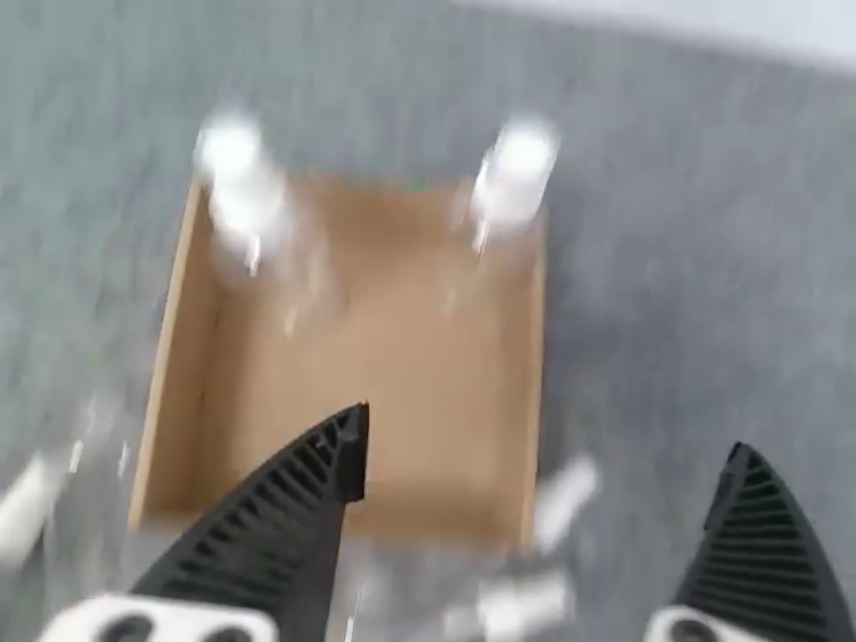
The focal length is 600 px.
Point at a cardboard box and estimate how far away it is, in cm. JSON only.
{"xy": [450, 384], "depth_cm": 30.5}
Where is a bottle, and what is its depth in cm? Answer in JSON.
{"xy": [269, 234], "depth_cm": 19.6}
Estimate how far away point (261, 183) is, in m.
0.183
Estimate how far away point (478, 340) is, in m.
0.313
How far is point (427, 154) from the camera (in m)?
0.353
